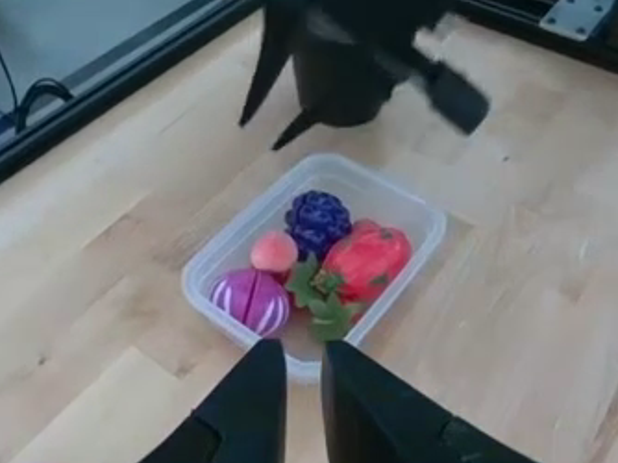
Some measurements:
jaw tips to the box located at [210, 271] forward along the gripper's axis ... 288 mm
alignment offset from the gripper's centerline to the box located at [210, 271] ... Left 41 mm, down 88 mm
